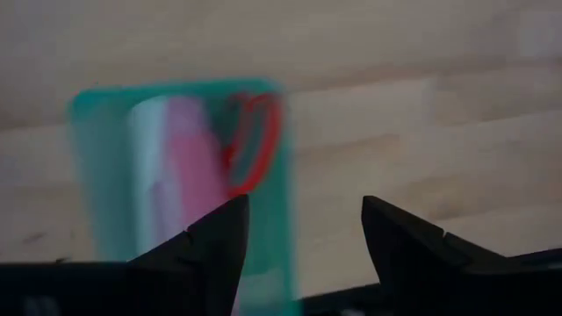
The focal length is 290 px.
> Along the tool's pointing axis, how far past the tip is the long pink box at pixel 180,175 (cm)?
Roughly 7.9 cm ahead of the tips.
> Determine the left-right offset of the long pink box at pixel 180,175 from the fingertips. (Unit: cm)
7.9 cm to the left or so.
